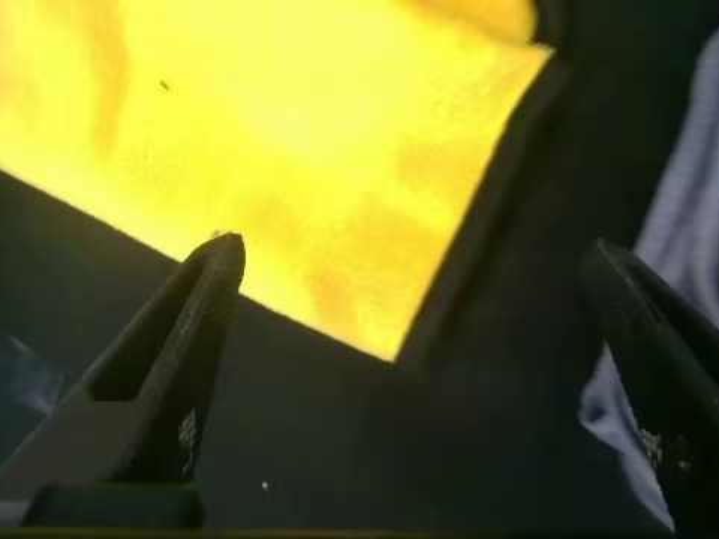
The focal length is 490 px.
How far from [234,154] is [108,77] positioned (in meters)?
0.063

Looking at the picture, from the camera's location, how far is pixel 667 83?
0.167 m

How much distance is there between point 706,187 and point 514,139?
66 mm

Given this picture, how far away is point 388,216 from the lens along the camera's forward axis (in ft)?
0.636

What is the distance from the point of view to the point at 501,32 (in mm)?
170

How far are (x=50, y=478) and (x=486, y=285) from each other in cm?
15.6

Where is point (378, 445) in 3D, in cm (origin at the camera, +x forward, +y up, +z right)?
(20.4, -7.4, 0.8)

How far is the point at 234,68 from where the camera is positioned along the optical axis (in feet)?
0.631

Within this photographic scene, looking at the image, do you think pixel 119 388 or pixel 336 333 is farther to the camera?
pixel 336 333

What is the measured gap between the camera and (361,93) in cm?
18.3

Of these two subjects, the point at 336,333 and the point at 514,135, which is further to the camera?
the point at 336,333

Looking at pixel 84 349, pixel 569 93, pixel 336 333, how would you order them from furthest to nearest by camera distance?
pixel 84 349, pixel 336 333, pixel 569 93

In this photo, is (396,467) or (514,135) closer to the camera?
(514,135)

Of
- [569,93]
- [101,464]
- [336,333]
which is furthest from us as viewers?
[336,333]

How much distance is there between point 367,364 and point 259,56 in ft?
0.423

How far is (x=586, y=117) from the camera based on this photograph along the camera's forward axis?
175 mm

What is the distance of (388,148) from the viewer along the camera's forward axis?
0.188 metres

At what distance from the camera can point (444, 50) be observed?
0.174 meters

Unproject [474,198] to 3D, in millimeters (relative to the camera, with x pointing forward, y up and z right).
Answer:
(186, 27, 44)

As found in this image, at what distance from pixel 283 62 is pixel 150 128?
0.211 feet

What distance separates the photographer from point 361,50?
0.587 feet

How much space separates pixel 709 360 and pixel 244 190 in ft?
0.552

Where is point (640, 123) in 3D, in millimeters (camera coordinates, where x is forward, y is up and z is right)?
(172, 53, 102)
